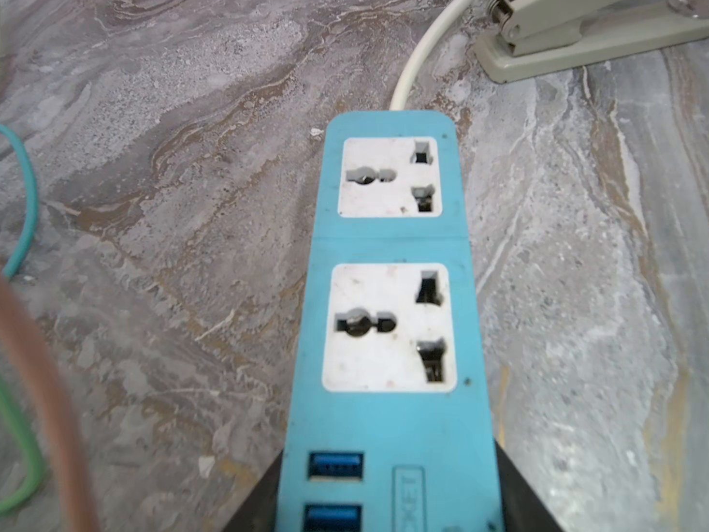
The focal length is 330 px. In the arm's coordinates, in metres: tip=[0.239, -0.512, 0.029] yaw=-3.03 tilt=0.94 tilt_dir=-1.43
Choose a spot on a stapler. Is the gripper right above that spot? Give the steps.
Stapler: at (602, 25)
Going straight down, the gripper lands at: (390, 450)
Error right in the image ~ 0.115 m
Error up in the image ~ 0.191 m
Image right, in the arm's axes = (cos(yaw), sin(yaw)) = (cos(-3.03), sin(-3.03)) = (-0.994, -0.111)
Image up, in the arm's axes = (-sin(yaw), cos(yaw)) = (0.111, -0.994)
Move = error right * image right + error up * image up = 0.115 * (-0.994, -0.111) + 0.191 * (0.111, -0.994) = (-0.093, -0.203) m
New position = tip + move = (0.239, -0.512) + (-0.093, -0.203) = (0.146, -0.715) m
Length of the move = sqrt((-0.093)**2 + (-0.203)**2) = 0.223 m
Lined up (within 0.02 m)? 0.223 >= 0.02, so no
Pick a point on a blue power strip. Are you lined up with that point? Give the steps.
Blue power strip: at (396, 240)
Going straight down, the gripper lands at: (390, 450)
Error right in the image ~ 0.003 m
Error up in the image ~ 0.051 m
Image right, in the arm's axes = (cos(yaw), sin(yaw)) = (cos(-3.03), sin(-3.03)) = (-0.994, -0.111)
Image up, in the arm's axes = (-sin(yaw), cos(yaw)) = (0.111, -0.994)
Move = error right * image right + error up * image up = 0.003 * (-0.994, -0.111) + 0.051 * (0.111, -0.994) = (0.003, -0.051) m
New position = tip + move = (0.239, -0.512) + (0.003, -0.051) = (0.242, -0.563) m
Length of the move = sqrt(0.003**2 + (-0.051)**2) = 0.051 m
Lined up (within 0.02 m)? 0.051 >= 0.02, so no
